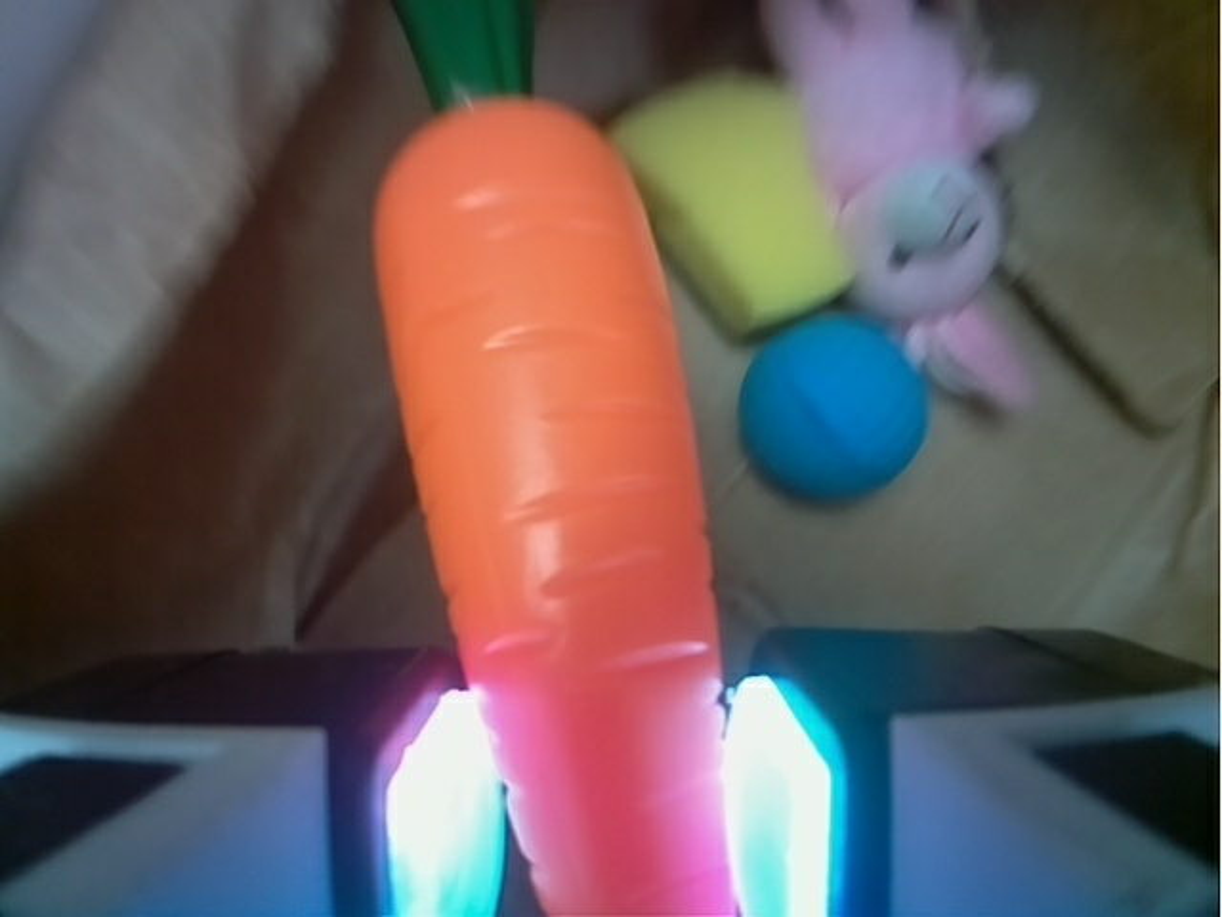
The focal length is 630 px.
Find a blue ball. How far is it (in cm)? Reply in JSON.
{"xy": [833, 402], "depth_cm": 12.8}
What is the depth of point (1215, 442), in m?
0.152
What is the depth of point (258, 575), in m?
0.136
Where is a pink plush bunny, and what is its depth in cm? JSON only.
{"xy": [898, 109], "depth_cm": 12.7}
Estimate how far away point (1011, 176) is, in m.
0.157
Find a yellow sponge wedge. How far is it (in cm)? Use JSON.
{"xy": [715, 148], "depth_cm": 13.5}
